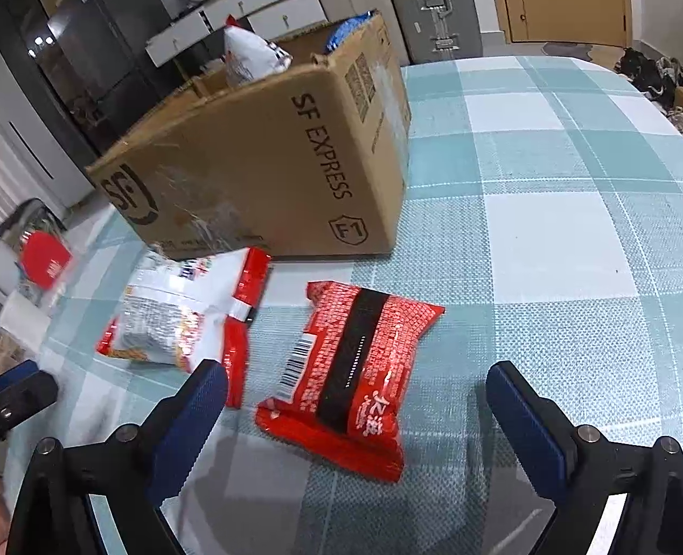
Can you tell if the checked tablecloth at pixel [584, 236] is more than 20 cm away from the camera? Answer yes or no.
no
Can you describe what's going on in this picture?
A gripper with two dark fingers is reaching toward a red snack packet with a black stripe on a cloth-covered table. Another packet, white and red, lies to its left, and a cardboard box with more packaging poking out of the top sits behind them. Cabinets and a wooden door can be seen in the background.
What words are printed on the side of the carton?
The carton is printed with "SF EXPRESS".
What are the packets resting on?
A table with a blue-and-white checked cloth
